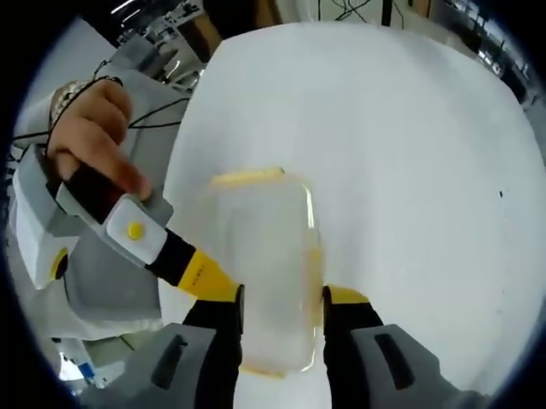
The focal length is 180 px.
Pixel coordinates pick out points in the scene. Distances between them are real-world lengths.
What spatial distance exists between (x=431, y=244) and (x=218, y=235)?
26.4cm

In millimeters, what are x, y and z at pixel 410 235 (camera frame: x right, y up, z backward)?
(148, -32, -164)

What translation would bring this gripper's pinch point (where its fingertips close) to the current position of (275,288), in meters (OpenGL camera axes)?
(-0.017, -0.036, -0.062)

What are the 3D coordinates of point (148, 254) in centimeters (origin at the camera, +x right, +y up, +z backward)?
(-7.0, -2.5, -7.5)

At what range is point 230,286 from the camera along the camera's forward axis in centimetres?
10.3

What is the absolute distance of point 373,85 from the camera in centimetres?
20.9

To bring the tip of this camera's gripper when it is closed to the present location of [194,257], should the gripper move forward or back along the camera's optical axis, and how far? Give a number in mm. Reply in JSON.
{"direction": "back", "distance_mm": 32}

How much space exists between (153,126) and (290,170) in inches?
11.46

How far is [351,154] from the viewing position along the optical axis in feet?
0.649

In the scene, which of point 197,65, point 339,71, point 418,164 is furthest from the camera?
point 197,65

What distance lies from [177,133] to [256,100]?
162 millimetres

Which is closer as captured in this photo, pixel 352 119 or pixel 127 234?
pixel 127 234

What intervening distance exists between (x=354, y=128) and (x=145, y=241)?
0.795 ft

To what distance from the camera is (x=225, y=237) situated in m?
0.215

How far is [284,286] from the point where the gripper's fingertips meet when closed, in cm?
6.9

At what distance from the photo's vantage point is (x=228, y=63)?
0.981 feet

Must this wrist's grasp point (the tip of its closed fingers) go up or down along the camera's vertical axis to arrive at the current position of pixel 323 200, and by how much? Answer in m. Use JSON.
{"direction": "up", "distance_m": 0.063}

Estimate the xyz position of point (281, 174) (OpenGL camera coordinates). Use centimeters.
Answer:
(0.1, 3.9, -21.3)

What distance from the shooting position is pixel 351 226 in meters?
0.184

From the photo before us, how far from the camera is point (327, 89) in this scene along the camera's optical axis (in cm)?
22.4

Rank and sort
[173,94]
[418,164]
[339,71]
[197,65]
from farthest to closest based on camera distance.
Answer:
[197,65] > [173,94] > [339,71] > [418,164]

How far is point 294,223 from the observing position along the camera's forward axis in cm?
19.8

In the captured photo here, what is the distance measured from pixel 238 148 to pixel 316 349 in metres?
0.280

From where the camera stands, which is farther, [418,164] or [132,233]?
[418,164]

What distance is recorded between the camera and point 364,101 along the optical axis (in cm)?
20.7

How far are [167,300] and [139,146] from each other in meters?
0.279

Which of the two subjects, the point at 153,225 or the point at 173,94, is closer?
the point at 153,225
